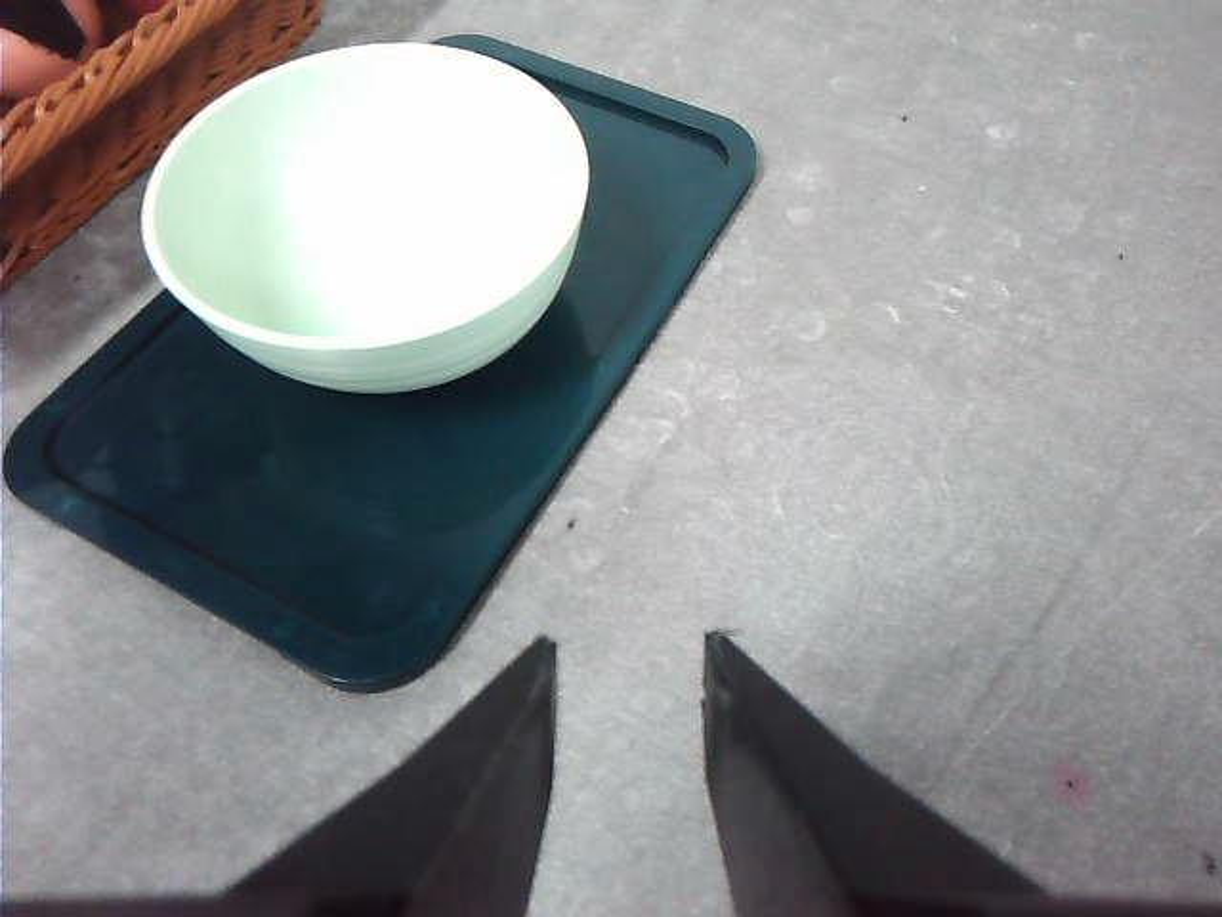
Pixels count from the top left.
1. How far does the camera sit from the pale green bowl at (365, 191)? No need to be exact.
Roughly 31cm
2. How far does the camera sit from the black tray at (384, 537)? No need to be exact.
Roughly 27cm
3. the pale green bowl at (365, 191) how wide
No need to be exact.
Roughly 13cm
